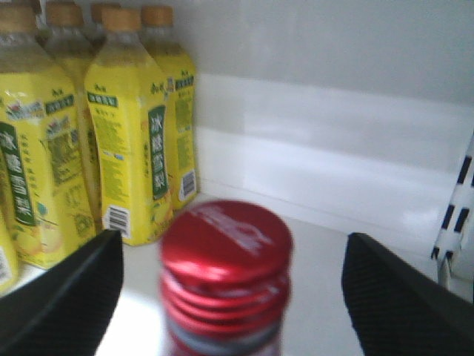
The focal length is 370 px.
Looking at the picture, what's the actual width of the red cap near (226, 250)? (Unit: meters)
Close to 0.029 meters.
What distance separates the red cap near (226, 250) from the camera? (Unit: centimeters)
The depth is 8.6 centimeters.
